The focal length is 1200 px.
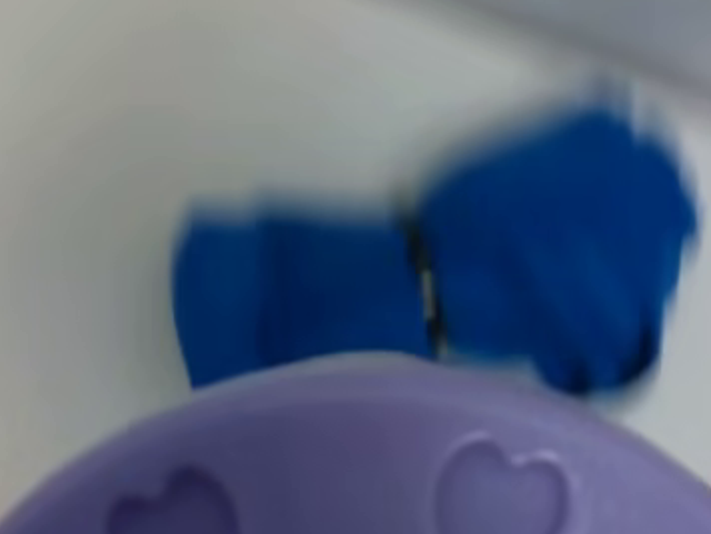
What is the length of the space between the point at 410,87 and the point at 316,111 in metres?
0.033

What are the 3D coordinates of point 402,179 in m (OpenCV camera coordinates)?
(0.016, -0.029, 0.401)

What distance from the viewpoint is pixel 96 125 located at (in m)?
0.415

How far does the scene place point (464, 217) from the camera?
383 millimetres

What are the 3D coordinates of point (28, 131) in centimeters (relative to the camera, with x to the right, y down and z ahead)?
(-11.1, -4.6, 41.6)

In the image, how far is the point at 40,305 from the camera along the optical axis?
0.392 meters

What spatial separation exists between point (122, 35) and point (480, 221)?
14.4cm

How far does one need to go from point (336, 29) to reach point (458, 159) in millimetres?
64

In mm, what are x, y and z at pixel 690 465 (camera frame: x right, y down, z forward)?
(100, 59, 355)

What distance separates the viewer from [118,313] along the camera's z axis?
1.277ft

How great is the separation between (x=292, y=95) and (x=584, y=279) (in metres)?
0.119

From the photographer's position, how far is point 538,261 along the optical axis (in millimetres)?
375

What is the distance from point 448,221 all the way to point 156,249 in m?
0.096

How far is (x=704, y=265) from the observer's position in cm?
38.0

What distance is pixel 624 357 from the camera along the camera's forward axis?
365mm

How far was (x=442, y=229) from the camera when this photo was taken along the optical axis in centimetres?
38.3

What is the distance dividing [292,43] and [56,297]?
11.8 cm

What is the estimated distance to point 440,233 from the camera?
382 millimetres
